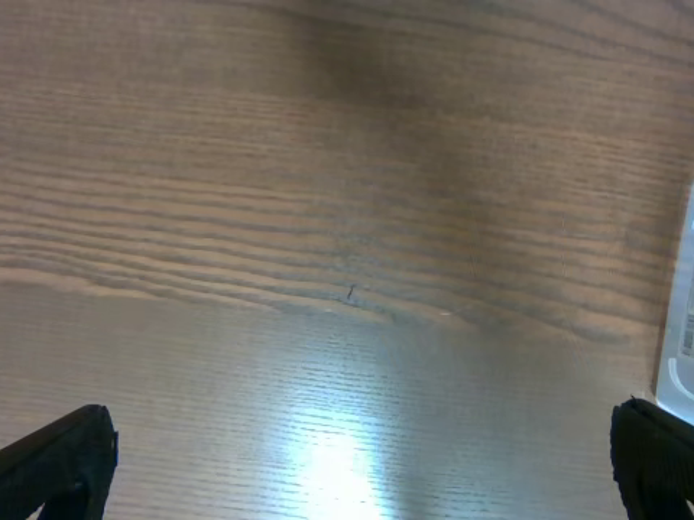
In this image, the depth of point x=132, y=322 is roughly 328 mm.
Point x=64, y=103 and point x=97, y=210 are 74 mm apart.
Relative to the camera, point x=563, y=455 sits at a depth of 318 mm.
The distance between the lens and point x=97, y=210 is 325 mm.
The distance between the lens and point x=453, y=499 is 323 mm.
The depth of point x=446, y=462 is 322 mm.
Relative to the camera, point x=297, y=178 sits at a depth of 317 mm.
